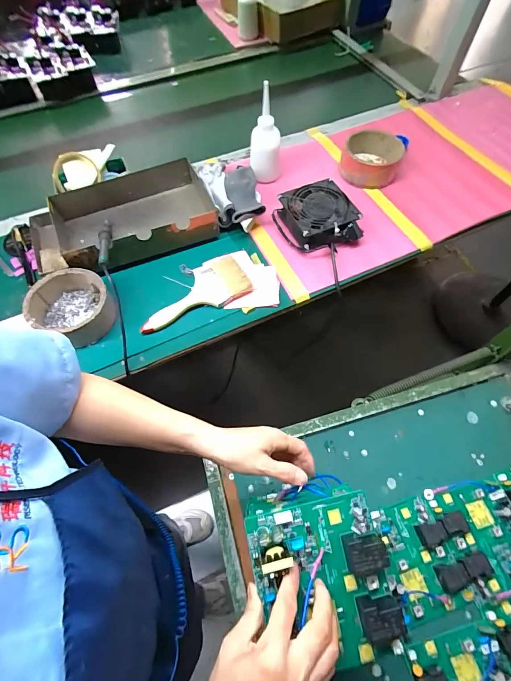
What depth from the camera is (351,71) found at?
0.927m

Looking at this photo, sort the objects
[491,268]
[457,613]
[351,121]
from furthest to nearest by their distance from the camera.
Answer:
[491,268]
[351,121]
[457,613]

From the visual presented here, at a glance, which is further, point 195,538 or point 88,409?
point 195,538

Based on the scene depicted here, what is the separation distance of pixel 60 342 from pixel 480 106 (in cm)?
107.0

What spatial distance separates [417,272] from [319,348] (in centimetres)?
77.7

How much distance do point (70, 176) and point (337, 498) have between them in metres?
0.710

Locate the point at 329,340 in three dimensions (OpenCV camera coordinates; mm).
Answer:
(248, 1, 1111)

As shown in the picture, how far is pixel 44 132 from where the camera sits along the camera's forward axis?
83.3 cm

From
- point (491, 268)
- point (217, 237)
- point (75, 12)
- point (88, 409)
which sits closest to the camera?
point (88, 409)

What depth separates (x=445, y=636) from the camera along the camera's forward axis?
0.406 m

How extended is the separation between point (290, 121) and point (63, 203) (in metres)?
0.728

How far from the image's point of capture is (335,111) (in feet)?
3.031

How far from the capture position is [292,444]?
0.356 metres

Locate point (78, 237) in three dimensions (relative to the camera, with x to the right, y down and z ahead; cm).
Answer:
(-33.3, -19.4, 62.6)

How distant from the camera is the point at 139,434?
1.166 ft

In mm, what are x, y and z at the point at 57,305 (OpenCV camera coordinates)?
(-336, -60, 565)

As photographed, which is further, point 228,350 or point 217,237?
point 228,350

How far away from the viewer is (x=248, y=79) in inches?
36.40

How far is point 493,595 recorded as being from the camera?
414 mm

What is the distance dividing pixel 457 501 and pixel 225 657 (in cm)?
38.9

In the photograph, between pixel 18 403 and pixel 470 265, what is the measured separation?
1.687 m

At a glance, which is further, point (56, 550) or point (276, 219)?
point (276, 219)

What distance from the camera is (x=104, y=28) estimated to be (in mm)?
909
